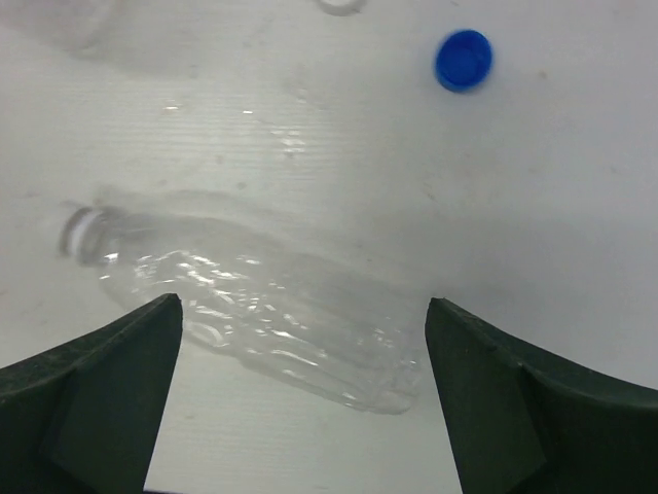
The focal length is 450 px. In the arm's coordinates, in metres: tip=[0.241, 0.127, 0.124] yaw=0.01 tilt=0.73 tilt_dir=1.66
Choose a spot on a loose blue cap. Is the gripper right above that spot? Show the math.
Loose blue cap: at (464, 59)
Where the gripper would land: (320, 247)
Gap right in the picture ≈ 0.078 m
Gap up in the picture ≈ 0.105 m
Picture right, in the arm's axes = (cos(yaw), sin(yaw)) = (cos(0.01), sin(0.01)) = (1.000, 0.010)
Picture up, in the arm's axes = (-sin(yaw), cos(yaw)) = (-0.010, 1.000)
Move = gap right × picture right + gap up × picture up = 0.078 × (1.000, 0.010) + 0.105 × (-0.010, 1.000) = (0.077, 0.106) m
Goal = tip + move = (0.241, 0.127) + (0.077, 0.106) = (0.318, 0.233) m
Distance to move = √(0.077² + 0.106²) = 0.131 m
Lined up (within 0.02 m)? 0.131 ≥ 0.02, so no
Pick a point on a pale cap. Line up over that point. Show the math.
Pale cap: at (79, 231)
Where the gripper would land: (320, 247)
Gap right in the picture ≈ -0.150 m
Gap up in the picture ≈ 0.008 m
Picture right, in the arm's axes = (cos(yaw), sin(yaw)) = (cos(0.01), sin(0.01)) = (1.000, 0.010)
Picture up, in the arm's axes = (-sin(yaw), cos(yaw)) = (-0.010, 1.000)
Move = gap right × picture right + gap up × picture up = -0.150 × (1.000, 0.010) + 0.008 × (-0.010, 1.000) = (-0.150, 0.007) m
Goal = tip + move = (0.241, 0.127) + (-0.150, 0.007) = (0.091, 0.134) m
Distance to move = √((-0.150)² + 0.007²) = 0.150 m
Lined up already (within 0.02 m)? 0.150 ≥ 0.02, so no
